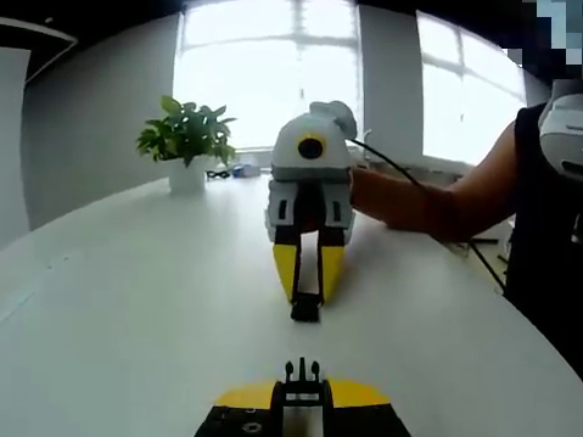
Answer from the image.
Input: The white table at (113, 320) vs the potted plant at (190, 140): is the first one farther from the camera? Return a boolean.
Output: False
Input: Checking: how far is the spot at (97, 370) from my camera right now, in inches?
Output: Approximately 4.8 inches.
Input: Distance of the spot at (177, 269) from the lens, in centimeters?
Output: Approximately 28.2 centimeters.
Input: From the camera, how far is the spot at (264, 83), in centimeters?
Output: Approximately 214.5 centimeters.
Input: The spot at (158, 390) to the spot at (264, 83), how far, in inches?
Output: Approximately 96.4 inches.
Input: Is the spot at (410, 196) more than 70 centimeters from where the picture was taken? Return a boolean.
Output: False
